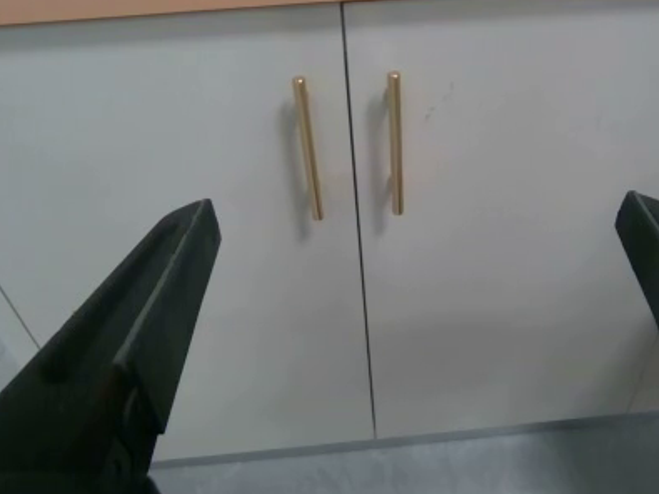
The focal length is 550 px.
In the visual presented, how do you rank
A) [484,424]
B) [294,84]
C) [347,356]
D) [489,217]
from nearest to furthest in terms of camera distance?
1. [294,84]
2. [489,217]
3. [347,356]
4. [484,424]

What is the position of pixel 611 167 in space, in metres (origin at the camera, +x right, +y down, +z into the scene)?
(0.288, -0.081, 0.533)

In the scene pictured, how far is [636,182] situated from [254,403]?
0.547 meters

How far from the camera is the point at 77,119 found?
48.6 centimetres

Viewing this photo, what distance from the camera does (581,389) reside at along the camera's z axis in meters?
0.776

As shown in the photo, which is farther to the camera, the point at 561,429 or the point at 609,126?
the point at 561,429

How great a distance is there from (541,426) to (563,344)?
28.6cm

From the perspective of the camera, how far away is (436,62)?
18.02 inches

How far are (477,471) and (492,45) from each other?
70.2 cm

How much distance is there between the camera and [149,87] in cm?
46.8

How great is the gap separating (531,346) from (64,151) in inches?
22.93

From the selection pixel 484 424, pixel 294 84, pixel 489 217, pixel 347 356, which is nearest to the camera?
pixel 294 84

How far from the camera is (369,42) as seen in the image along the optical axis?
0.446m

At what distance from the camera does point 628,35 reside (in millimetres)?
447

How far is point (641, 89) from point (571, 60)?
0.082 meters

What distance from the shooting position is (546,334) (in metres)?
0.693

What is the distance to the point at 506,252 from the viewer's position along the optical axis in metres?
0.600

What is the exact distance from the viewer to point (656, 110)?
495 mm

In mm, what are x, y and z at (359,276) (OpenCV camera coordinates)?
(35, 33, 614)

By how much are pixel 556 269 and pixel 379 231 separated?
22.2 centimetres

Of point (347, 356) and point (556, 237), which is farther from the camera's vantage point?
point (347, 356)

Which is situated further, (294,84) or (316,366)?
(316,366)

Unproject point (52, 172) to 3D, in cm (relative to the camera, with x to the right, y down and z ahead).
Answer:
(-25.0, -6.8, 52.0)
